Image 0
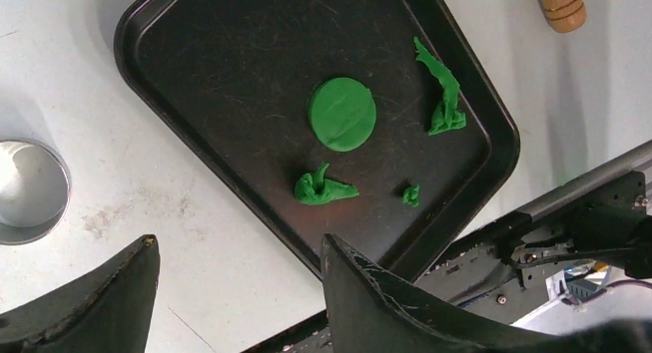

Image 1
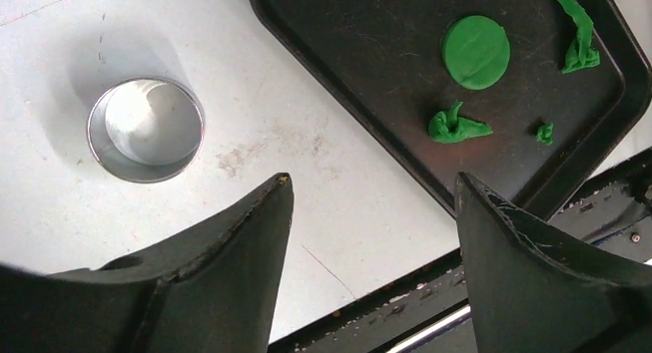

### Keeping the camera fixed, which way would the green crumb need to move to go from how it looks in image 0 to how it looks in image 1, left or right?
Right.

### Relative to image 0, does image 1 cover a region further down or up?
Down.

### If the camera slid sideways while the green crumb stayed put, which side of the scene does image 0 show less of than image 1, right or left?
Left.

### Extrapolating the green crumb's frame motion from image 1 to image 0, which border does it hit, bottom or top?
Bottom.

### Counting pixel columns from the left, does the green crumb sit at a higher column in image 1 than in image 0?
Yes.

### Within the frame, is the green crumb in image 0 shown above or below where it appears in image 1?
Below.

